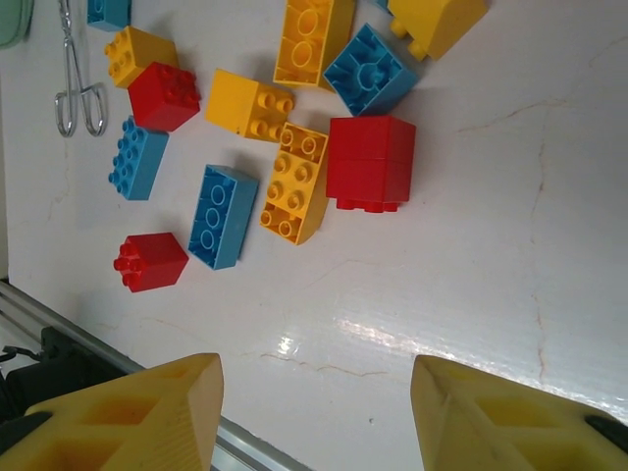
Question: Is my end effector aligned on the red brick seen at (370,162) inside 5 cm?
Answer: yes

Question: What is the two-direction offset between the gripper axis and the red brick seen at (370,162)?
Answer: right by 2.4 cm, then up by 2.3 cm

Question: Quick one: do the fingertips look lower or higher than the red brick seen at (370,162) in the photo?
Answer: lower

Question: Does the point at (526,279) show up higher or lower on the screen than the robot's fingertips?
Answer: higher

